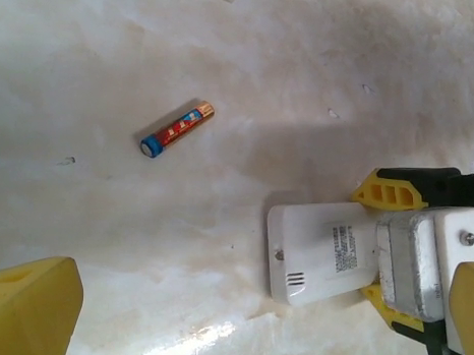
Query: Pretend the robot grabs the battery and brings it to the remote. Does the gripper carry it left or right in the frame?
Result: right
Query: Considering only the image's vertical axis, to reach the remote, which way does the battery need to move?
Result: down
